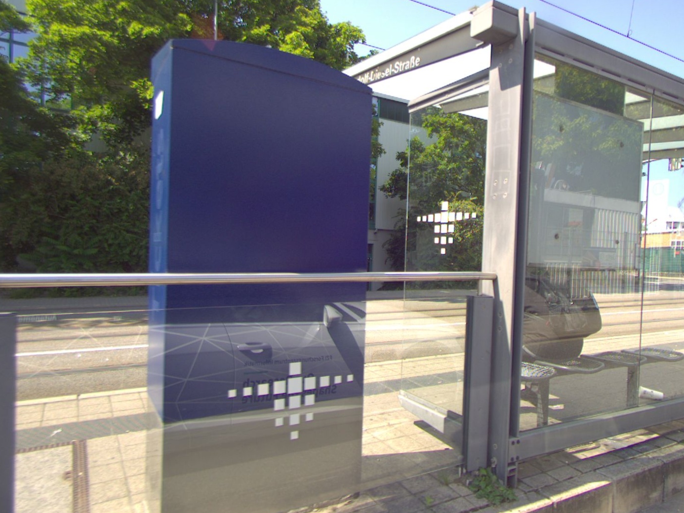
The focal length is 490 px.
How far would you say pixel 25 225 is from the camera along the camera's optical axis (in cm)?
1353

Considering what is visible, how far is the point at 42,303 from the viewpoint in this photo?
12.0 metres

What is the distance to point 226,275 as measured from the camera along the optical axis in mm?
1972

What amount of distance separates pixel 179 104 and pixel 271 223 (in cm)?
56

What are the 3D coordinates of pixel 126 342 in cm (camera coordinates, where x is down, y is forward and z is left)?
(107, 638, 276)

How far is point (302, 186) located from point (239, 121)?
361 mm

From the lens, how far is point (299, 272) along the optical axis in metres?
2.13

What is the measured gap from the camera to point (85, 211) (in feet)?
47.2

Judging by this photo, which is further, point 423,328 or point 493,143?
point 423,328

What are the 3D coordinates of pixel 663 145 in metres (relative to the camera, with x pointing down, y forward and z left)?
(-1.20, 5.37, -3.65)

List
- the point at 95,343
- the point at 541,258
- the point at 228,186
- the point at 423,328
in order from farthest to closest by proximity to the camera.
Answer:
1. the point at 423,328
2. the point at 95,343
3. the point at 541,258
4. the point at 228,186

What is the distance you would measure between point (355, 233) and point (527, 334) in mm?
1641

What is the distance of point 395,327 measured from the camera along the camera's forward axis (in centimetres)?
804

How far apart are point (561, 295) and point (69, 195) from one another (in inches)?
574

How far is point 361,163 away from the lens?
2292 mm

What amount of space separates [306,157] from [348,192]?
0.25 m

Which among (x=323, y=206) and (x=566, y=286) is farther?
(x=566, y=286)

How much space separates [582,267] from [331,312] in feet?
5.59

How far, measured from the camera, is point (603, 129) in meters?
2.80

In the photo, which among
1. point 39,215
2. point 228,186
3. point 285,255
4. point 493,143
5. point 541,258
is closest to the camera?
point 228,186

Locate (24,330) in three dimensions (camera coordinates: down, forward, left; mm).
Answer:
(1065, 7486, 4740)

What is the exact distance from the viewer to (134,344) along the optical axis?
21.0 feet

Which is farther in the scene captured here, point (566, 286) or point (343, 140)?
point (566, 286)
